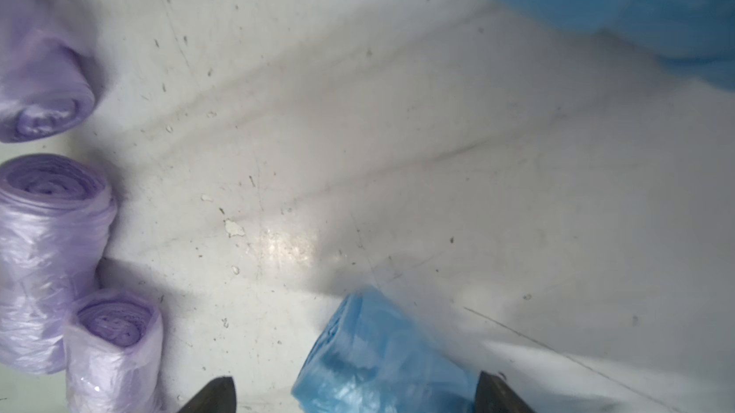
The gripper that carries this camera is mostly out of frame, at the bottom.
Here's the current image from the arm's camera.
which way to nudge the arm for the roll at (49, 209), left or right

left

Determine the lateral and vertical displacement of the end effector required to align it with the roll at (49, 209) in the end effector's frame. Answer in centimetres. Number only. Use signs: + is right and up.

-10.8, 4.6

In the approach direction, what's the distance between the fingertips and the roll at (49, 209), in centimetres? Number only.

3.1

